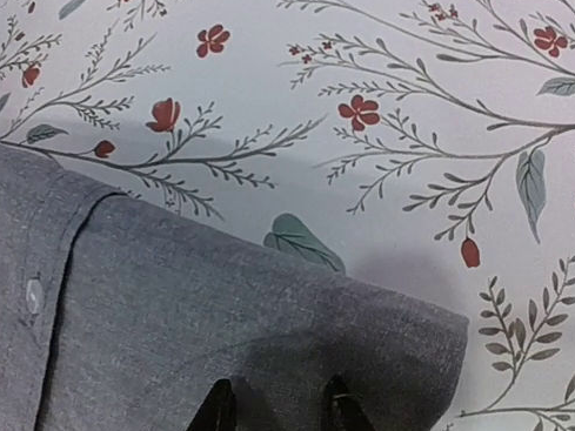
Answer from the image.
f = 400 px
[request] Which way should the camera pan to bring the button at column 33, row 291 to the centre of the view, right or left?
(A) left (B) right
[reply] (A) left
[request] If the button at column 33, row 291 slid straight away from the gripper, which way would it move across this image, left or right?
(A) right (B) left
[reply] (B) left
